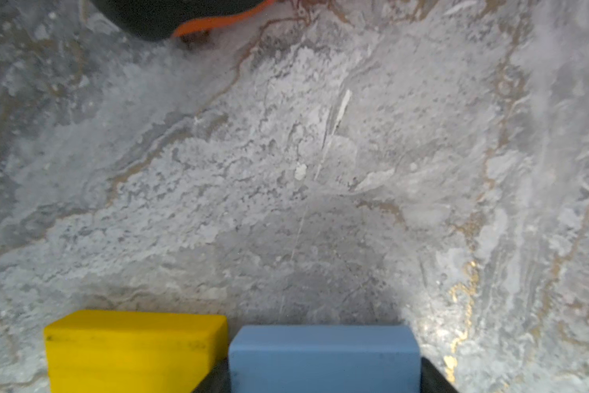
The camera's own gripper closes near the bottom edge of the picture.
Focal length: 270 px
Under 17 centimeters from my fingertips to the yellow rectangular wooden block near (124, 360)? Yes.
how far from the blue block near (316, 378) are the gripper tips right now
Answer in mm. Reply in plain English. Measured at the fingertips, my distance to the blue block near (316, 378) is 15 millimeters.
